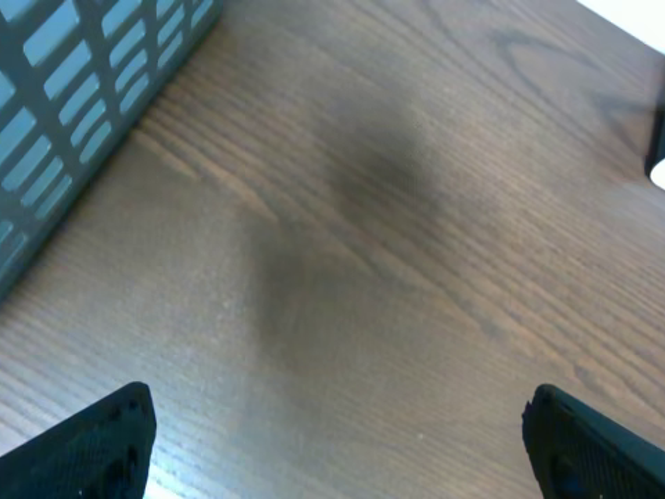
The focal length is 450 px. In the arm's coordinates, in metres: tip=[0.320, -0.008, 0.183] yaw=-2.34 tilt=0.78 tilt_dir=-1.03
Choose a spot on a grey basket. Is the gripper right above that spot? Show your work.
Grey basket: pixel (27, 76)
Where the gripper would land: (254, 393)
Gap right in the image ≈ -0.098 m
Gap up in the image ≈ 0.107 m
Image right, in the arm's axes = (cos(yaw), sin(yaw)) = (cos(-2.34), sin(-2.34)) = (-0.696, -0.718)
Image up, in the arm's axes = (-sin(yaw), cos(yaw)) = (0.718, -0.696)
Move = gap right × image right + gap up × image up = -0.098 × (-0.696, -0.718) + 0.107 × (0.718, -0.696) = (0.145, -0.004) m
Goal = tip + move = (0.320, -0.008) + (0.145, -0.004) = (0.465, -0.012) m
Length of the move = √(0.145² + (-0.004)²) = 0.145 m
Lined up (within 0.02 m)? 0.145 ≥ 0.02, so no
